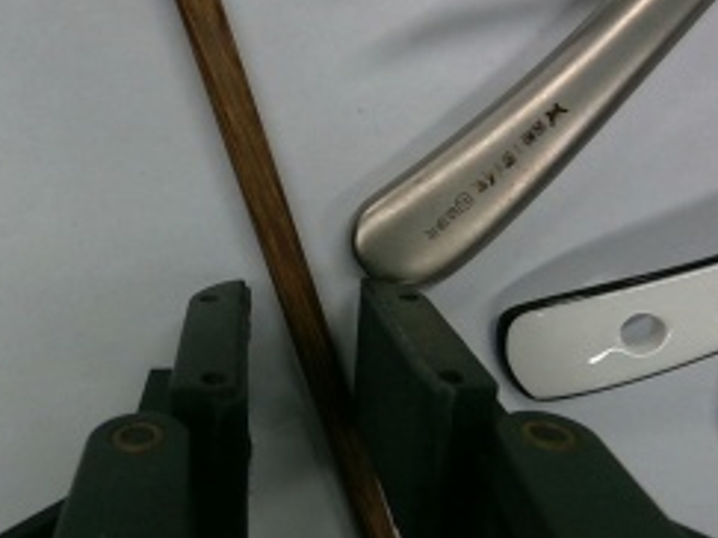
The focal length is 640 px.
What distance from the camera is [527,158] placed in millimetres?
110

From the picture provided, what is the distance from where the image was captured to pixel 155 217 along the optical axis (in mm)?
102

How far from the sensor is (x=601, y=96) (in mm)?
112

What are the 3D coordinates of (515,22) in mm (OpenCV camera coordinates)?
(25, -40, 112)

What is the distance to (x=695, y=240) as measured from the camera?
0.396ft

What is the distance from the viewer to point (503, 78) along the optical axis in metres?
0.112

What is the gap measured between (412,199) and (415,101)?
0.016m

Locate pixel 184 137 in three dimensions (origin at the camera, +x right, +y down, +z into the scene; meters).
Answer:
(-0.029, -0.022, 0.102)

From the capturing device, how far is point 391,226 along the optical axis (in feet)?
0.349

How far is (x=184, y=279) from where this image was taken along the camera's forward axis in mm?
104

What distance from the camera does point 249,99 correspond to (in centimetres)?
10.4

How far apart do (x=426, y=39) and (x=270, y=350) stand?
57 mm

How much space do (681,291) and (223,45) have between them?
81 mm

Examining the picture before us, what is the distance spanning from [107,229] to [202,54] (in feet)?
0.106

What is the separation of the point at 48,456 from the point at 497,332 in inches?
3.15

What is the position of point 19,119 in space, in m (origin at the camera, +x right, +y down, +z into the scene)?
(-0.055, -0.024, 0.097)

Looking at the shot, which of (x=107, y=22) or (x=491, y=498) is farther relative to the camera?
(x=107, y=22)

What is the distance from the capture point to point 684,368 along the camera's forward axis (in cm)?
12.4

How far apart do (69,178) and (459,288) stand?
0.222ft

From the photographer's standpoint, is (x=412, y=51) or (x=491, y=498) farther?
(x=412, y=51)
